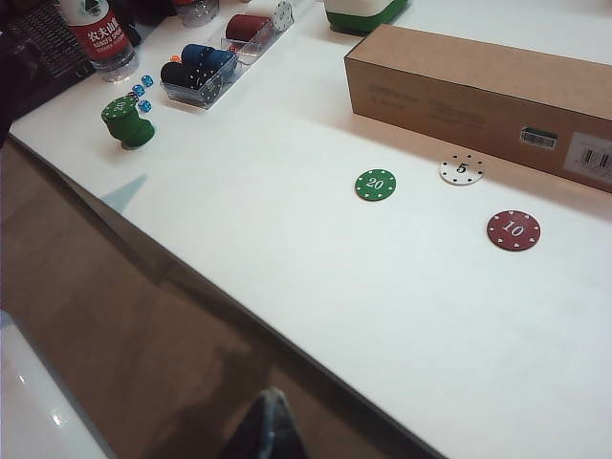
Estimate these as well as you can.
Input: Pushing it toward the image centre, which direction does the white chip near (462, 169) go: right or left?
Output: left
Input: Is it false that the white chip near (462, 169) sits left of the photo's centre?
Output: yes
Input: If you stood in front of the camera, facing it, which way, right or left, would you turn your head to look straight at the brown cardboard box near (532, 109)?
Output: left
